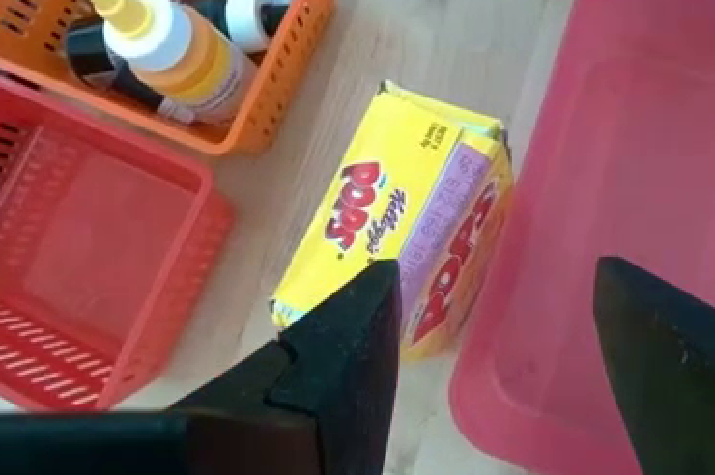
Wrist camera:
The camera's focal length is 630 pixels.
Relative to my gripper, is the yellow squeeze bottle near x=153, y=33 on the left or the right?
Left
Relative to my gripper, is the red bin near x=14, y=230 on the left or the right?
Left
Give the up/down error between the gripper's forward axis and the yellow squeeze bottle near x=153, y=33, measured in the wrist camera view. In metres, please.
Up 0.026 m
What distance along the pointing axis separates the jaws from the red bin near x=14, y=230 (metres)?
0.188 m
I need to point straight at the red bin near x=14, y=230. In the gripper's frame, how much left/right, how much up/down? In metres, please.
Left 0.225 m, down 0.081 m
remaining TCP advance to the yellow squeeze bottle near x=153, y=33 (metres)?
0.126 m
